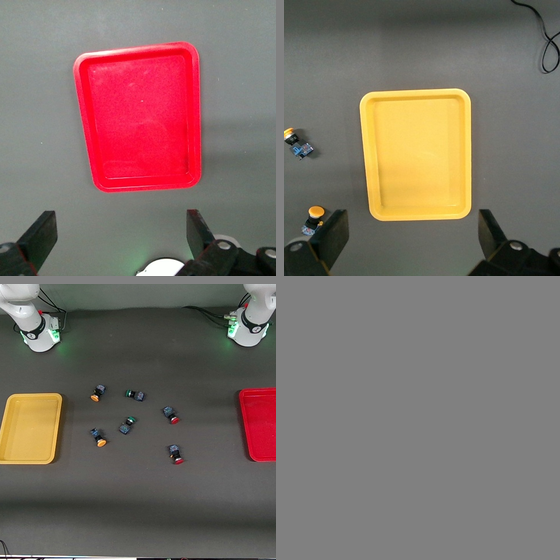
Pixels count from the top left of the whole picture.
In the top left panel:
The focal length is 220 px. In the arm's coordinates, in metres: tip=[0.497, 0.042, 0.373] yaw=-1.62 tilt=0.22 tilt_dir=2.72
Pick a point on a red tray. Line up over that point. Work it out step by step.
Red tray: pixel (140, 115)
Where the gripper would land: (144, 121)
Offset right in the image ≈ -0.009 m
Offset up in the image ≈ 0.015 m
Image right, in the arm's axes = (cos(yaw), sin(yaw)) = (cos(-1.62), sin(-1.62)) = (-0.049, -0.999)
Image up, in the arm's axes = (-sin(yaw), cos(yaw)) = (0.999, -0.049)
Move = offset right × image right + offset up × image up = -0.009 × (-0.049, -0.999) + 0.015 × (0.999, -0.049) = (0.015, 0.008) m
Target = tip + move = (0.497, 0.042) + (0.015, 0.008) = (0.512, 0.050) m
Length of the move = √(0.015² + 0.008²) = 0.017 m
Lined up to begin with (within 0.02 m)? 0.017 < 0.02, so yes
